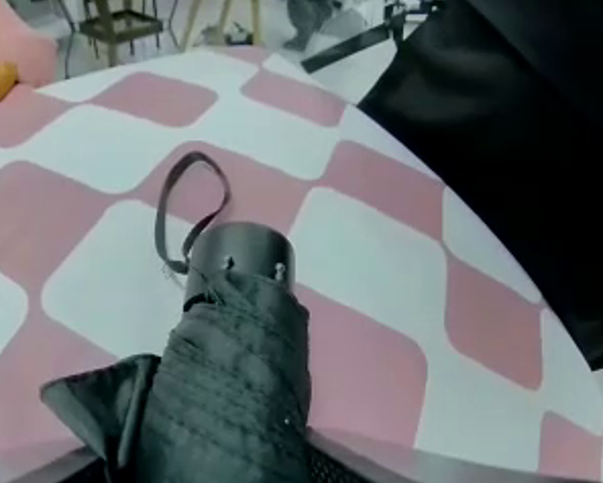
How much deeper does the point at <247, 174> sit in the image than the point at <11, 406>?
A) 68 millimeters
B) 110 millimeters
B
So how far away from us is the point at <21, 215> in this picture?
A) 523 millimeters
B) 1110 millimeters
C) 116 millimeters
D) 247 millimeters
C
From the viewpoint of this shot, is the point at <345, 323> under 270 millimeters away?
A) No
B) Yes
B
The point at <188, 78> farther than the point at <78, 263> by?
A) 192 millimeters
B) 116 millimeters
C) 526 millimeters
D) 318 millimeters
B
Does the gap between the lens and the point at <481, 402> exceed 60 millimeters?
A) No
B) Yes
B
